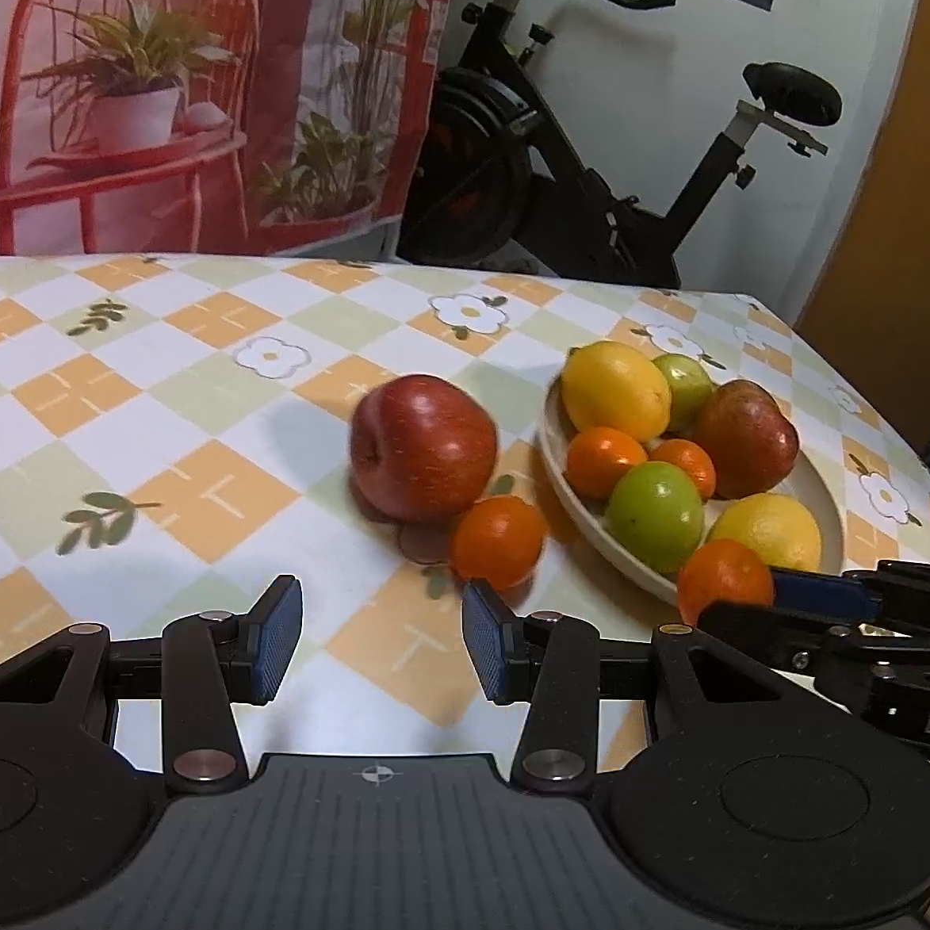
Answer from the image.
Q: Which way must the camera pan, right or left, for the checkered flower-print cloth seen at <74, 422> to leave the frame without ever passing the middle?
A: right
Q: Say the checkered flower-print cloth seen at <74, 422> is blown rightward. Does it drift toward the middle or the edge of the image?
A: the middle
